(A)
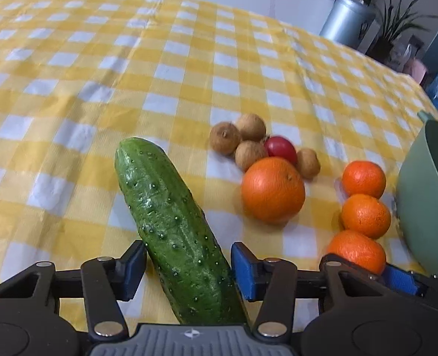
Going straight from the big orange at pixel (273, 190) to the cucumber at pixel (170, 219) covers 78 millimetres.
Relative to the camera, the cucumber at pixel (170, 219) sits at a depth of 136 millimetres.
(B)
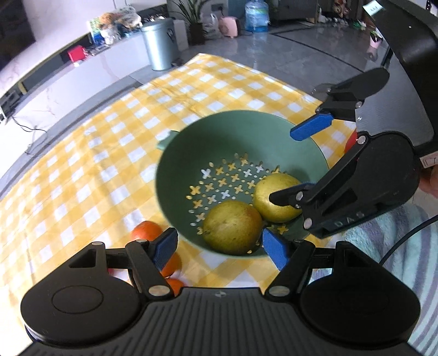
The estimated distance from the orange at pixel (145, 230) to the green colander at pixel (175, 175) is 78 millimetres.
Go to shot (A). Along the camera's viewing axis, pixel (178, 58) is 302 millimetres out.
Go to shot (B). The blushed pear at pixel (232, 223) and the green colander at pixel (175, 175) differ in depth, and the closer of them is the blushed pear.
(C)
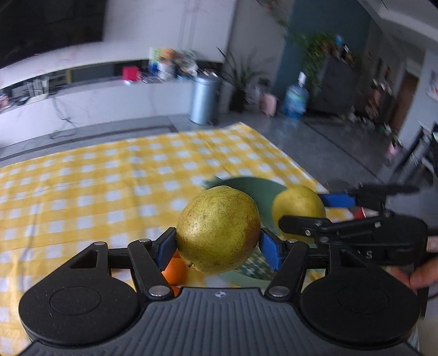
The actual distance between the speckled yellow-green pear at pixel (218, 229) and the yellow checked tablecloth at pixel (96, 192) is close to 347 millimetres.
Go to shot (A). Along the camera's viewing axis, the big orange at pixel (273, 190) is 183 millimetres out.
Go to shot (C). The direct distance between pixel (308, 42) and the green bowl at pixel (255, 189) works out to 2545 millimetres.
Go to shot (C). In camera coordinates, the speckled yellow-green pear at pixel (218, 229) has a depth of 124 millimetres.
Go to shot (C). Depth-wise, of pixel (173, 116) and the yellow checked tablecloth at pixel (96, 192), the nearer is the yellow checked tablecloth at pixel (96, 192).
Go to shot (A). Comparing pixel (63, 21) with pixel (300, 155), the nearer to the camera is pixel (300, 155).
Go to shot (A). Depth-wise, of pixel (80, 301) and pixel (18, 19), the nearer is pixel (80, 301).
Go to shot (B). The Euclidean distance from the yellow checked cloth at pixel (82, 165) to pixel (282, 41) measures 2140 millimetres.
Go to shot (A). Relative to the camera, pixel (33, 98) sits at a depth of 213 millimetres.
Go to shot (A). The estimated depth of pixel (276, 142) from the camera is 228 millimetres.
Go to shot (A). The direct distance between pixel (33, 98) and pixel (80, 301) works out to 192 millimetres.
